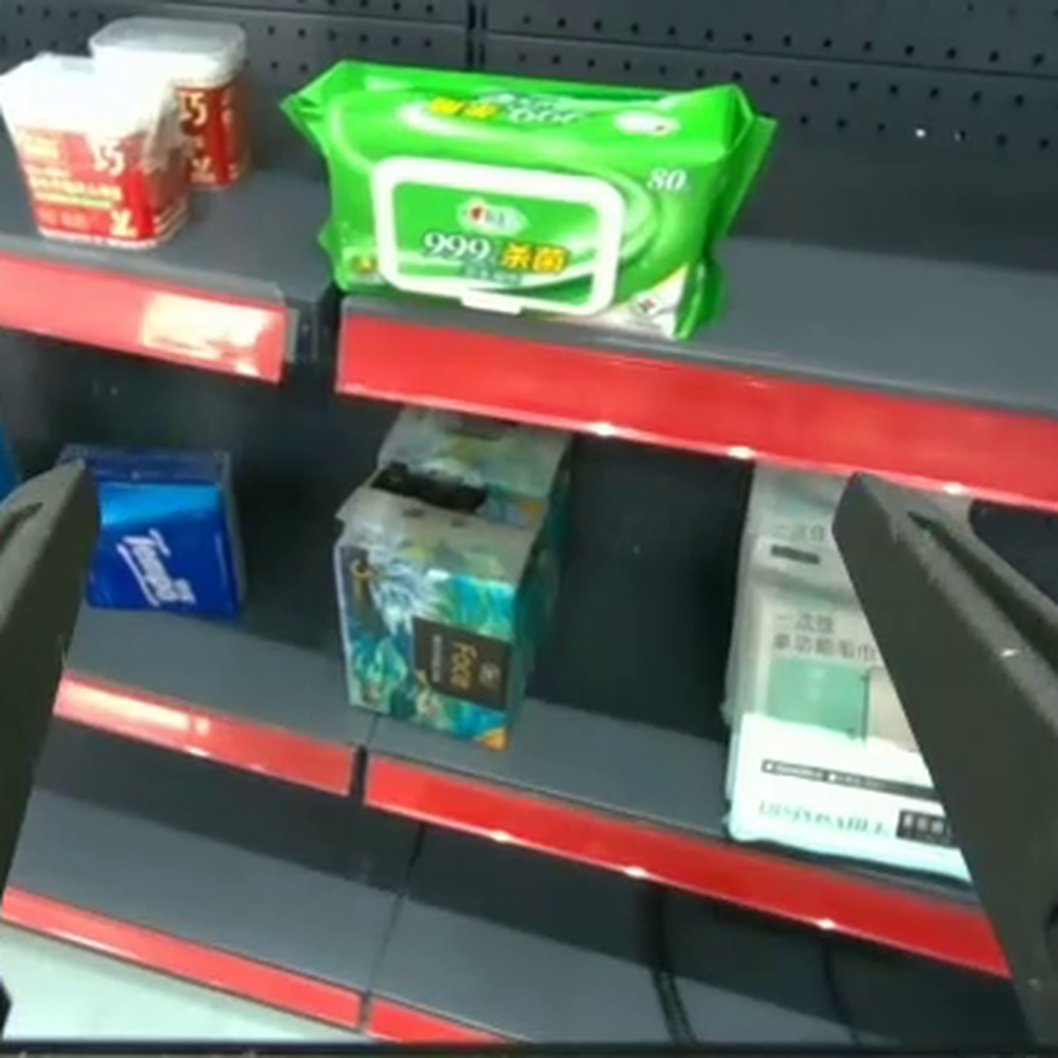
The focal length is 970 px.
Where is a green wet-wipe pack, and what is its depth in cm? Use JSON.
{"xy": [536, 195], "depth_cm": 42.0}
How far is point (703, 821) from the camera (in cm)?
69.7
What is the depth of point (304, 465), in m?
0.928
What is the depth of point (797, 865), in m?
0.670
